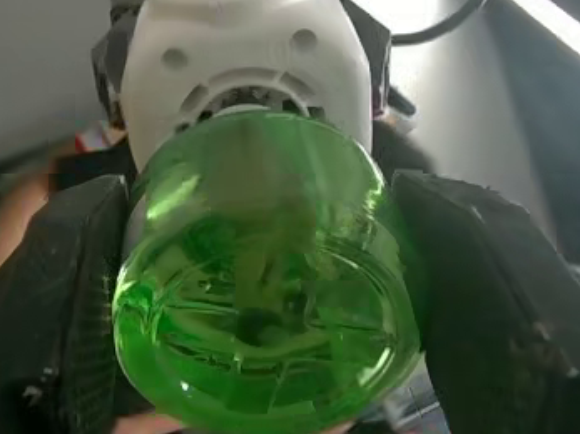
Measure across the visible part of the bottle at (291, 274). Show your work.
Physical size ~ 3.5 cm
Endpoints: (121, 274), (401, 274)
Apparent size = 401 - 121 = 280 px
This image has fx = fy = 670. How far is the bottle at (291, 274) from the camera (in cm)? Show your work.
Depth = focal length * physical size / apparent size = 670 * 3.5 / 280 = 8.4 cm
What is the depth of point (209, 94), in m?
0.135
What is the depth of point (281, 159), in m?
0.089
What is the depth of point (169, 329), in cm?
8.6
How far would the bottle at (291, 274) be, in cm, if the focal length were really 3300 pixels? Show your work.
Depth = focal length * physical size / apparent size = 3300 * 3.5 / 280 = 41.2 cm
